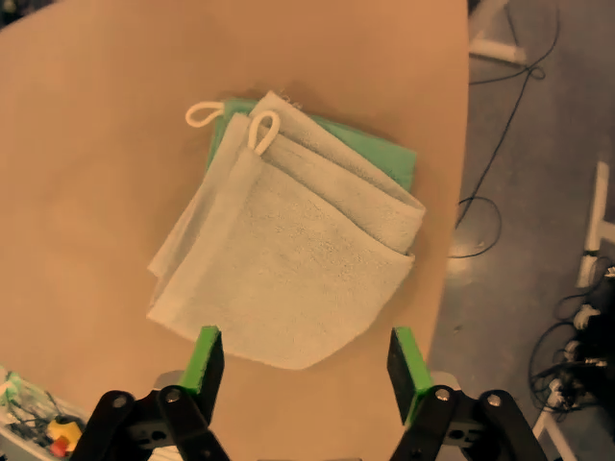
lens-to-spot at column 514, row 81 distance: 101.6 centimetres
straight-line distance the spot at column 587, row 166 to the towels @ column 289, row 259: 138.1 centimetres
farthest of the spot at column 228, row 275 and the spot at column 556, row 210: the spot at column 556, row 210
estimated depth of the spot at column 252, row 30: 27.8 centimetres
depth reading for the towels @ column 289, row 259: 26.3 centimetres
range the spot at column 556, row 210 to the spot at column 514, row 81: 51.2 centimetres
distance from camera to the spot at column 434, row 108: 27.4 centimetres
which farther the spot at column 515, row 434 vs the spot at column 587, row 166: the spot at column 587, row 166
